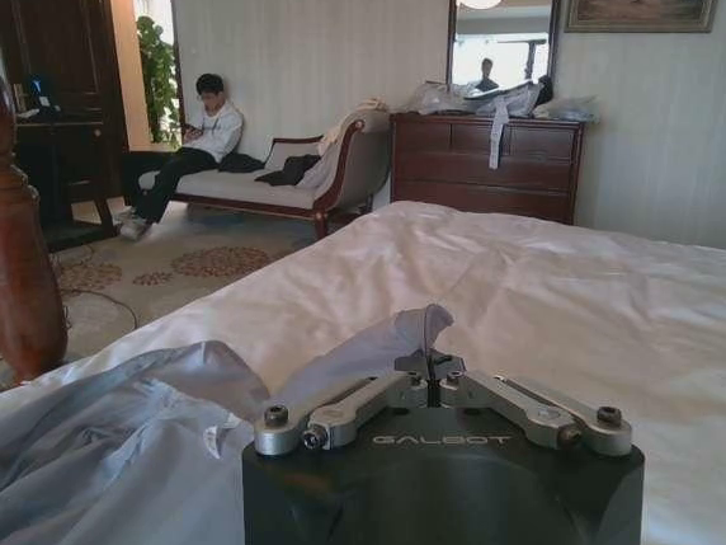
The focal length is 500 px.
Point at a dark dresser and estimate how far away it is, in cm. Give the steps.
Position in the image: (441, 151)
Edges: (393, 151), (577, 173)
Size in the image = sqrt((577 - 393)^2 + (173 - 151)^2) = 185 px
Real size: about 113.7 cm
Distance from the camera = focal length * real size / size in the image = 500 * 113.7 / 185 = 307.3 cm
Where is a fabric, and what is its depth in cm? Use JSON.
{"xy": [187, 160], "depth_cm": 373.4}
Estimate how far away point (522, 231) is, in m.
1.428
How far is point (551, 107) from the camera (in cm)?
287.5
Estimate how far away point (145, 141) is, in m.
5.000
